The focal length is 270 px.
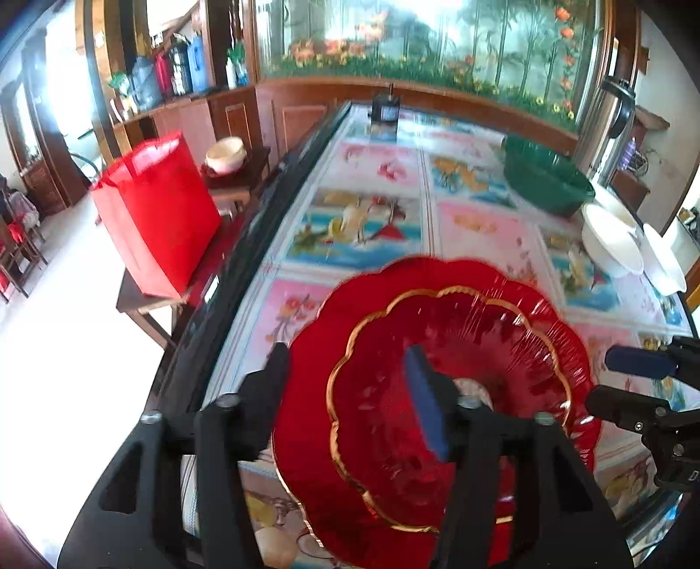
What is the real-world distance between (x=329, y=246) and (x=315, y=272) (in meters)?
0.034

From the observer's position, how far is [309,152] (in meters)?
0.369

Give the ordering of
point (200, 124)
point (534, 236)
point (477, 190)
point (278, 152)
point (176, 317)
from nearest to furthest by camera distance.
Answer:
point (534, 236) < point (477, 190) < point (176, 317) < point (200, 124) < point (278, 152)

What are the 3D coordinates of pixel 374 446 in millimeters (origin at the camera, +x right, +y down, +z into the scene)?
(16, 94, 139)

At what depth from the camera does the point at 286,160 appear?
36.1cm

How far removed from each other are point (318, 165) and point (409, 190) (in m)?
0.132

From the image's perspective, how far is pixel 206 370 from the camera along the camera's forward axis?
0.548ft

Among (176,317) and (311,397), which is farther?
(176,317)

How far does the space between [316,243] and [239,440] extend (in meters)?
0.204

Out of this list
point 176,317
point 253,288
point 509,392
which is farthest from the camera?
point 176,317

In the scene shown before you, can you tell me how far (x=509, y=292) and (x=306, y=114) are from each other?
1.329 meters

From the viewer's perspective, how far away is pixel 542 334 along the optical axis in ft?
0.506

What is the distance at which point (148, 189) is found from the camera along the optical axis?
349mm

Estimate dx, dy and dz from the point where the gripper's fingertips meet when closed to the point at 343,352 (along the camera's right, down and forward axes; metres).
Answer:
(-0.002, 0.003, 0.022)

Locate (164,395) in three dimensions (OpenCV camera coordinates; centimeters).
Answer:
(-13.1, 7.8, 15.1)

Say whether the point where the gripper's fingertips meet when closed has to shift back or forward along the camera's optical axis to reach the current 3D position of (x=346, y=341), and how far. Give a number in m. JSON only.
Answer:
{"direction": "forward", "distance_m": 0.025}

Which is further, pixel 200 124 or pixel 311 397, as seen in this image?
pixel 200 124

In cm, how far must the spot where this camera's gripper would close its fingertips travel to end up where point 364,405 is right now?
4.4

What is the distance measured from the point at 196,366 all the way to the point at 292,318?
8.1 centimetres

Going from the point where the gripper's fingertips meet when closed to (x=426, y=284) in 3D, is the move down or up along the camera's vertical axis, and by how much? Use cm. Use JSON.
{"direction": "up", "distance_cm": 3.6}

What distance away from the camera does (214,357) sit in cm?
17.5

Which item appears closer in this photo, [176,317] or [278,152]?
[176,317]

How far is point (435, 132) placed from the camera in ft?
1.523

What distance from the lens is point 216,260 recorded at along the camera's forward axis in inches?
9.25

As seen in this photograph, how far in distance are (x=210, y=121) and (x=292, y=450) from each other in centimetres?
142.6

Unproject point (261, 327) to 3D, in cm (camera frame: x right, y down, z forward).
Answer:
(-6.4, 3.0, 19.3)

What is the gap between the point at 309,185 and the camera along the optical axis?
0.314 metres
